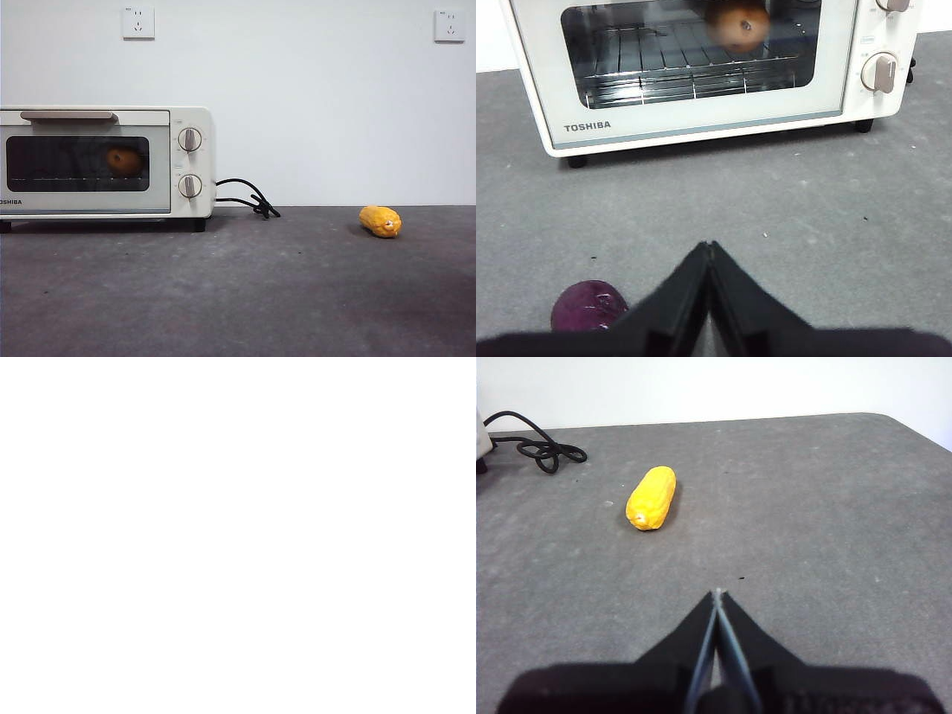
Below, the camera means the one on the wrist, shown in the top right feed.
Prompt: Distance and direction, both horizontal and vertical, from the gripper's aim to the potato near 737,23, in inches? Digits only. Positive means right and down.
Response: 1.0, -3.0

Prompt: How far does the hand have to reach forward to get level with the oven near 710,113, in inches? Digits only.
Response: 11.0

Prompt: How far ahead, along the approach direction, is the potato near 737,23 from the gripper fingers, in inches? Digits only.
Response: 10.4

